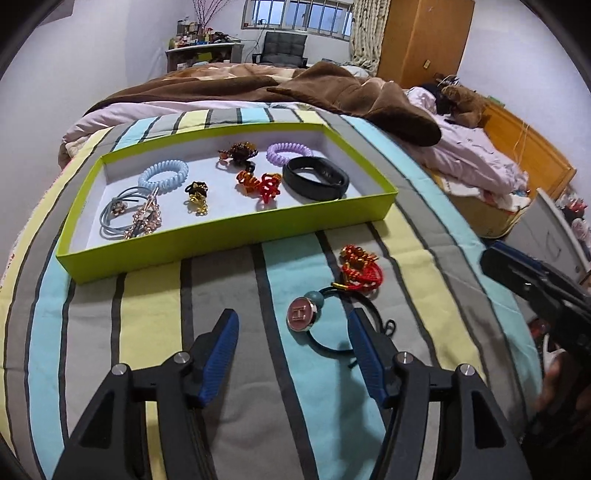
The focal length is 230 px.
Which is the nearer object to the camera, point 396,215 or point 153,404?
point 153,404

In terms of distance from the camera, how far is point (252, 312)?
5.19 inches

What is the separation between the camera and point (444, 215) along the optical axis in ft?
0.754

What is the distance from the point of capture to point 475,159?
1.790 feet

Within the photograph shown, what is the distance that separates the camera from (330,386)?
0.108 m

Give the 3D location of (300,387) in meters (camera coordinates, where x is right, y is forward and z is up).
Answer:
(0.004, 0.107, -0.071)

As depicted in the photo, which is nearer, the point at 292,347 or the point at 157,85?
the point at 292,347

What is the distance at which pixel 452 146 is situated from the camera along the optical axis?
0.547 meters

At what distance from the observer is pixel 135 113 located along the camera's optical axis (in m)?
0.409

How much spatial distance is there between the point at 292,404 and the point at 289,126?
277 millimetres

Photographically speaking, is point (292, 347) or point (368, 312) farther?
point (368, 312)

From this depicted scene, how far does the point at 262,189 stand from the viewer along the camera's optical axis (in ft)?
0.607

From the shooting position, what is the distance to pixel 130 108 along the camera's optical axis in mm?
404

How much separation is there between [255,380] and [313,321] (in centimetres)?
4.7

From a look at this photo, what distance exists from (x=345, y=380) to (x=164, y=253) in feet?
0.447

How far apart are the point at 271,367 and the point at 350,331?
0.154ft

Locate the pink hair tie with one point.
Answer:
(304, 314)

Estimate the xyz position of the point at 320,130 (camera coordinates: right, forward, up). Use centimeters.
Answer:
(3.7, 26.1, 16.0)

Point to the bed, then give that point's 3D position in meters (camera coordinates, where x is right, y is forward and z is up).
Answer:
(222, 292), at (-0.044, 0.137, -0.024)
